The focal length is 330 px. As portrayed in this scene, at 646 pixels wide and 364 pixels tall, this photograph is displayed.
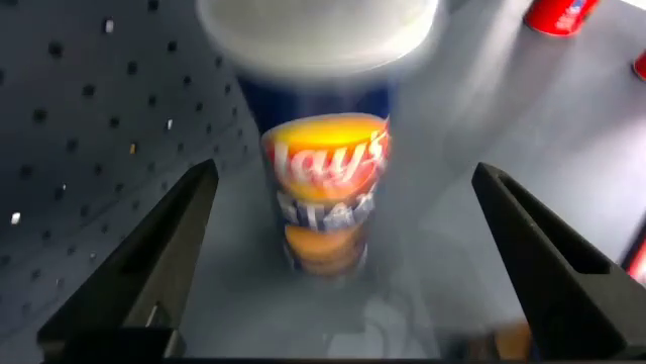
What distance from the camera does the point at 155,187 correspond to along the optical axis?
0.266m

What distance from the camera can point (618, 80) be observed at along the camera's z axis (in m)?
0.363

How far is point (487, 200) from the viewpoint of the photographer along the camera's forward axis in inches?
4.59

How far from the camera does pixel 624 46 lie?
39.3cm

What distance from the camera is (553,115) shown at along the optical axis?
13.33 inches

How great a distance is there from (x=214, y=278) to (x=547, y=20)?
45.9 cm

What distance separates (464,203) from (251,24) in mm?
252

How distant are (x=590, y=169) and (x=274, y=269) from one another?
11.84 inches

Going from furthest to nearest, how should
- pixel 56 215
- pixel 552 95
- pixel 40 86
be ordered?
pixel 552 95, pixel 56 215, pixel 40 86

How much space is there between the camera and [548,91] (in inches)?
14.06

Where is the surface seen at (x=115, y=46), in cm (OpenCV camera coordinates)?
(-12.0, -8.3, 19.0)

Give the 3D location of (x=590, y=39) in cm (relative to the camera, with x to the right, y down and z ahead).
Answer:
(32.8, -18.1, 40.1)

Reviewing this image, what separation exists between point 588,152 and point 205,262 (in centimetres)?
36.5

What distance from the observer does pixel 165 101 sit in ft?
0.758

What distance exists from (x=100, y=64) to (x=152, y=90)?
34 millimetres

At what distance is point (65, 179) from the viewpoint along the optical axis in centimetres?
21.3

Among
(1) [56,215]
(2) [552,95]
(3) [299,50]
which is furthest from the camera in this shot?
(2) [552,95]

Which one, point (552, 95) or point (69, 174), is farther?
point (552, 95)

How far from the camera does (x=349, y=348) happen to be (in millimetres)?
230

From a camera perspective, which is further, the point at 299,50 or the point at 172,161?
the point at 172,161

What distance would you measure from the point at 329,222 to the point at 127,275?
0.093 m

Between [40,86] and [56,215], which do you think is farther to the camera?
[56,215]

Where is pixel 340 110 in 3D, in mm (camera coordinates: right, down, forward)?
(6, -23, 100)
